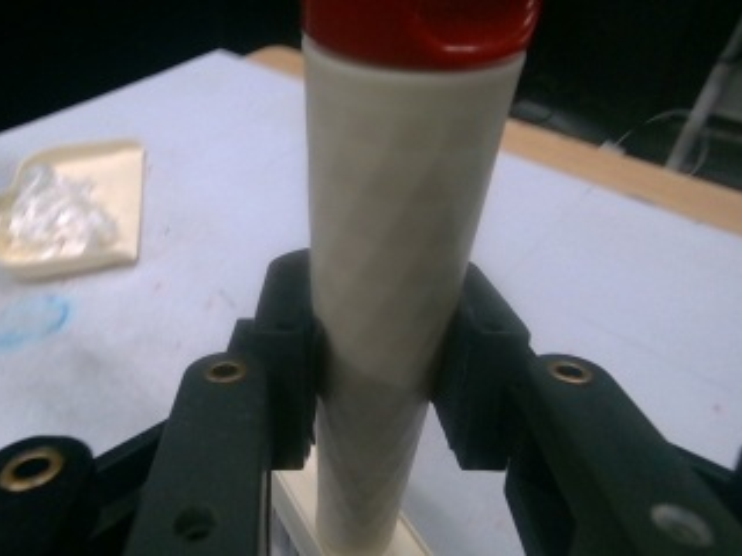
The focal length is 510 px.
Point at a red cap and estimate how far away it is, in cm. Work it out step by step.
Pixel: (399, 33)
Edges: (307, 34), (529, 34)
Size in the image = 529 − 307 = 222 px
Real size ≈ 2.4 cm
Depth = focal length × real size / size in the image = 510 × 2.4 / 222 = 5.5 cm
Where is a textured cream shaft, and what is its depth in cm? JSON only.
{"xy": [406, 126], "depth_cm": 5.7}
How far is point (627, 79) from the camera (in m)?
1.625
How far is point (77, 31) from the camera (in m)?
0.989
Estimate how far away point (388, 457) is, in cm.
9.9
